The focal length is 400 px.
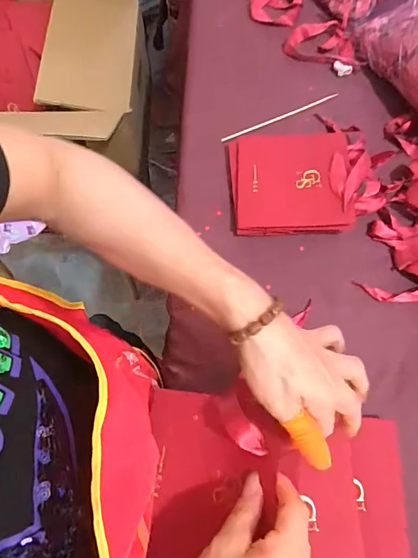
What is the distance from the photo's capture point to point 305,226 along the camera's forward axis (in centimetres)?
48.5

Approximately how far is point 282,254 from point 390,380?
19.1 centimetres

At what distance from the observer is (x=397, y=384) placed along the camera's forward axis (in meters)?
0.437

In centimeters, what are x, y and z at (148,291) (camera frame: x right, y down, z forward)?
(-21.1, 4.6, 138.4)

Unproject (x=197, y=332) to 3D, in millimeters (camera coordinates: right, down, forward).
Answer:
(-14, 61, 454)

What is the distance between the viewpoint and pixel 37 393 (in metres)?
0.171

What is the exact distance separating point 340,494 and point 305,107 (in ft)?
1.682

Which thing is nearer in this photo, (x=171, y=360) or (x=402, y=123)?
(x=171, y=360)

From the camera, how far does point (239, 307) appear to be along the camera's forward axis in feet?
0.872

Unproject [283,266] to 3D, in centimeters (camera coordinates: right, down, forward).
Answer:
(9.4, -1.6, 49.8)

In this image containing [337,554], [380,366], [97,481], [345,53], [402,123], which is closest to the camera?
[97,481]

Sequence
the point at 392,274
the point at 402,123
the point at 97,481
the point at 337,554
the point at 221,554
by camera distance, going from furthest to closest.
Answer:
the point at 402,123, the point at 392,274, the point at 337,554, the point at 221,554, the point at 97,481

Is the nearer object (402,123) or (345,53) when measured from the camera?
(402,123)

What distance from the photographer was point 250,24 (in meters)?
0.660

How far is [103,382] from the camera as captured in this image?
0.180 meters

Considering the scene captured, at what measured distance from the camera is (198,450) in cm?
34.3

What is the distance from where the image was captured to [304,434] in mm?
271

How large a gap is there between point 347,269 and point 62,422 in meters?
0.401

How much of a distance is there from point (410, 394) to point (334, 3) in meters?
0.615

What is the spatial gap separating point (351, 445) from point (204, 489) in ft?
0.517

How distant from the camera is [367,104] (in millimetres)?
606

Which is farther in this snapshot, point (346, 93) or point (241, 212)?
point (346, 93)

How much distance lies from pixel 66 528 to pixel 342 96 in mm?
642
